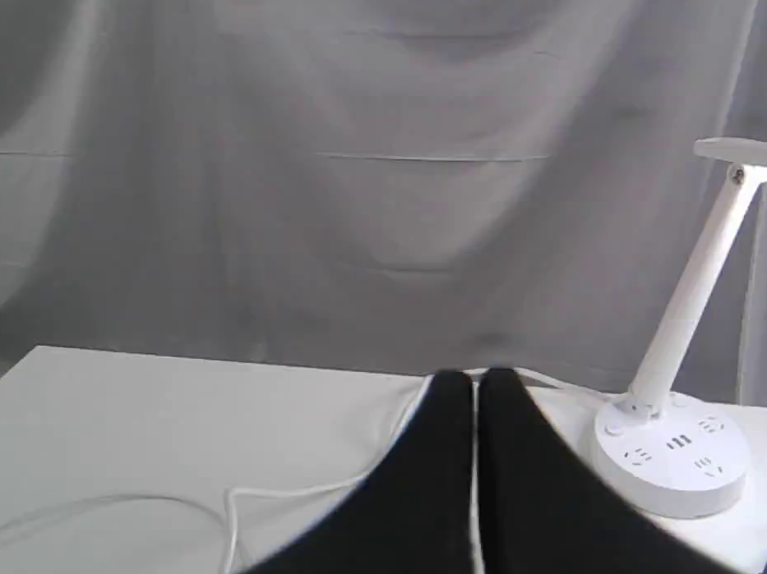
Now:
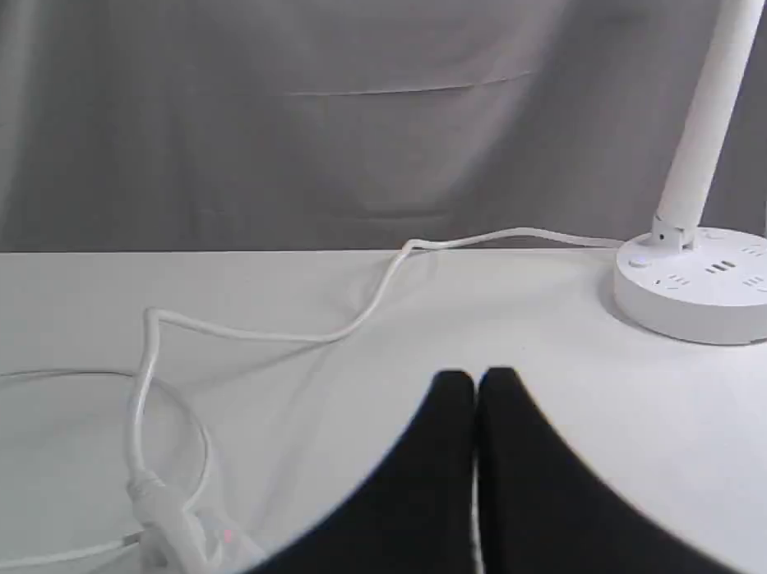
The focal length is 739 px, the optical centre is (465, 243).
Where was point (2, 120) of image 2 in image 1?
[49, 151]
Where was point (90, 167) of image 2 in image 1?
[128, 201]
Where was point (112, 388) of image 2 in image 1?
[180, 516]
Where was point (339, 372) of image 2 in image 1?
hidden
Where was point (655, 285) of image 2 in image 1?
[623, 458]
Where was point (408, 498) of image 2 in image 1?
on the gripper
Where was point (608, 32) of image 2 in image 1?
[616, 128]
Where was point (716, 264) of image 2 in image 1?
[676, 437]
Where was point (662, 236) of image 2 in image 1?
[634, 407]
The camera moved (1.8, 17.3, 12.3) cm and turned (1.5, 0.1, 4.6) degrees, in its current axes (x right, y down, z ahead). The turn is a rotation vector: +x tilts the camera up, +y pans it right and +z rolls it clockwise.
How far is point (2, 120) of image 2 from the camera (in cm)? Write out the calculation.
Same point in image 1: (49, 151)
Lens distortion: small
With the camera's turn undone = (49, 151) rotated by (-1.5, -0.1, -4.6) degrees = (43, 204)
Parallax in y = 204 − 120 = 84 px
Pixels from centre = 204 − 243 = -39 px
Depth = (focal length × move down − pixels from centre × move ahead) / parallax = (739 × 17.3 − (-39) × 12.3) / 84 = (12784.7 − (-479.7)) / 84 = 13264.4 / 84 = 157.9 cm
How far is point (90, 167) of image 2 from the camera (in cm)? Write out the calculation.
Same point in image 1: (128, 201)
Lens distortion: small
With the camera's turn undone = (128, 201) rotated by (-1.5, -0.1, -4.6) degrees = (125, 248)
Parallax in y = 248 − 167 = 81 px
Pixels from centre = 248 − 243 = 5 px
Depth = (focal length × move down − pixels from centre × move ahead) / parallax = (739 × 17.3 − 5 × 12.3) / 81 = (12784.7 − 61.5) / 81 = 12723.2 / 81 = 157.1 cm
